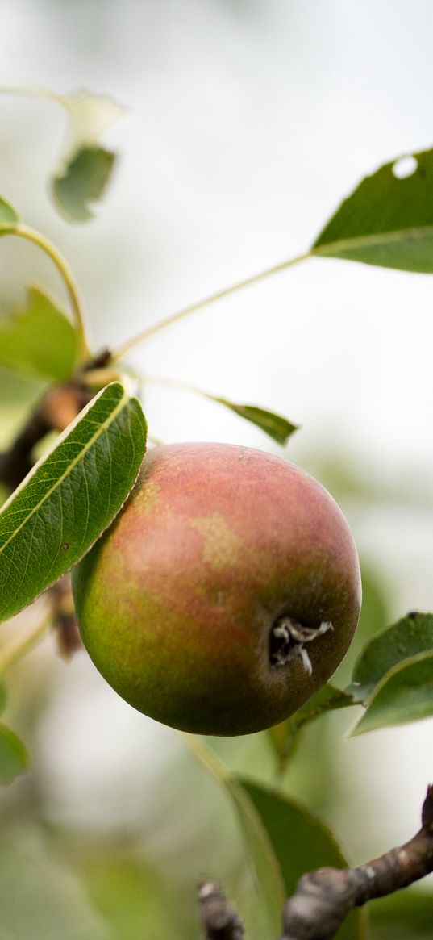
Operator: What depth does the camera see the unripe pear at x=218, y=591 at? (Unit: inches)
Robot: 10.2 in
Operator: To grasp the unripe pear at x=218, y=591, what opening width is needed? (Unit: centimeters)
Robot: 5.2 cm
